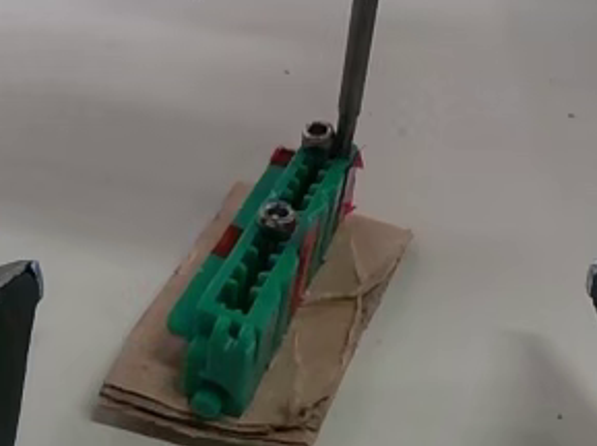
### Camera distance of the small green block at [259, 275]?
10.4cm

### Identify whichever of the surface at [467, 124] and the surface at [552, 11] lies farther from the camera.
the surface at [552, 11]

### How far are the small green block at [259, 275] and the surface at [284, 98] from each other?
6.4cm

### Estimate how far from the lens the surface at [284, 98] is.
16.0cm

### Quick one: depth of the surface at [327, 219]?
11.8cm

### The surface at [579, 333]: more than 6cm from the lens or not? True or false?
true

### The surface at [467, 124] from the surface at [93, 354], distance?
8.6cm

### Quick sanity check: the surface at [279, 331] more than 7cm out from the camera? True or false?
true

